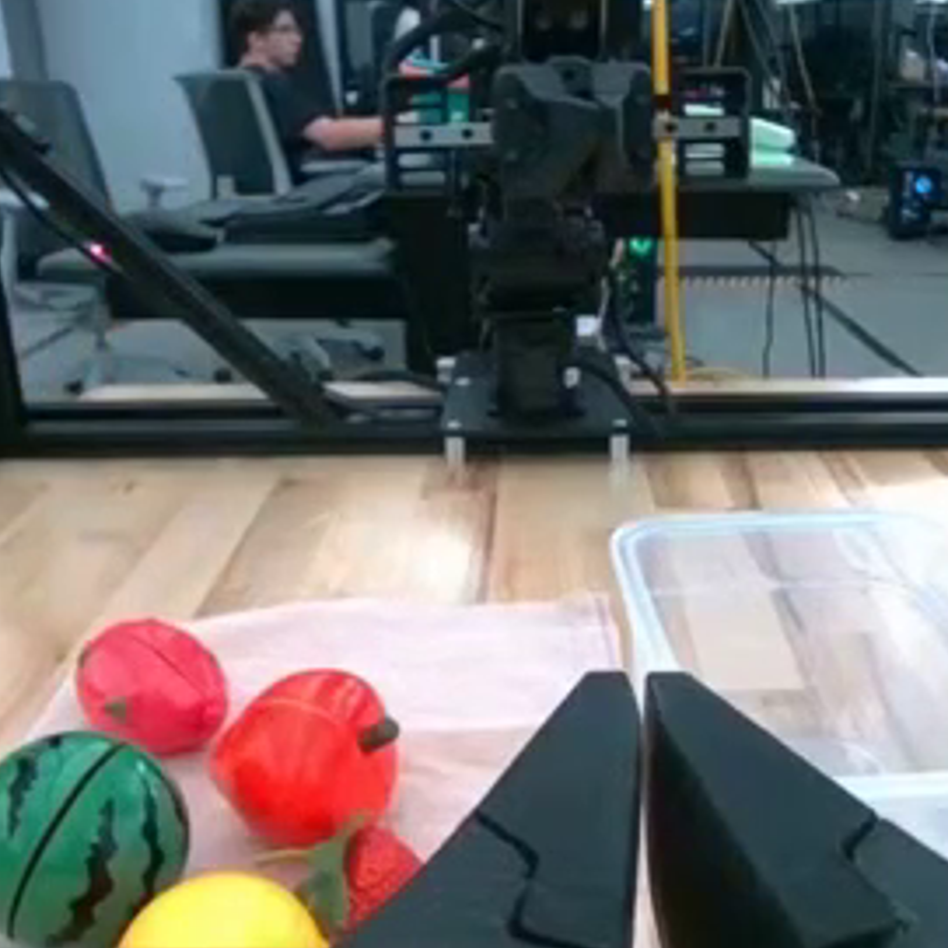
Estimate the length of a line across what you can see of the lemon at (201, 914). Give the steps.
Physical size ≈ 4.3 cm
Endpoints: (138, 914), (309, 914)
Apparent size = 309 - 138 = 171 px
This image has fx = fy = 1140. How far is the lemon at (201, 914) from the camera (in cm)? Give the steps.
Distance = focal length · physical size / apparent size = 1140 · 4.3 / 171 = 28.7 cm
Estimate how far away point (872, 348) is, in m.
4.04
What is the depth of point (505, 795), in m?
0.08
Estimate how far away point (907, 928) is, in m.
0.06
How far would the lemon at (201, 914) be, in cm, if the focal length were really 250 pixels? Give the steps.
Distance = focal length · physical size / apparent size = 250 · 4.3 / 171 = 6.3 cm
